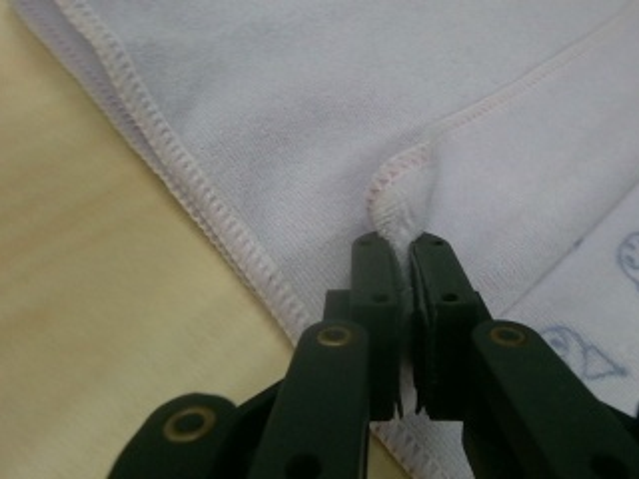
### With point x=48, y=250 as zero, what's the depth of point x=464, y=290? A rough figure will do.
About -3 centimeters.

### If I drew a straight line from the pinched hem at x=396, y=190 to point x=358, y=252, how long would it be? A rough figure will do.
About 3 centimeters.

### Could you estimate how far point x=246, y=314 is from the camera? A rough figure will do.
About 11 centimeters.

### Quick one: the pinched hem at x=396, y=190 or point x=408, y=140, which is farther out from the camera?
Point x=408, y=140.

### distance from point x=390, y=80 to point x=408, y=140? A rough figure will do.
About 3 centimeters.

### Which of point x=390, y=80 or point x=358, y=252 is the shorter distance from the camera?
Point x=358, y=252.

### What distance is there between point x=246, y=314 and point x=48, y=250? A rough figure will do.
About 5 centimeters.

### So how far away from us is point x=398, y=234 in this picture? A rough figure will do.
About 11 centimeters.

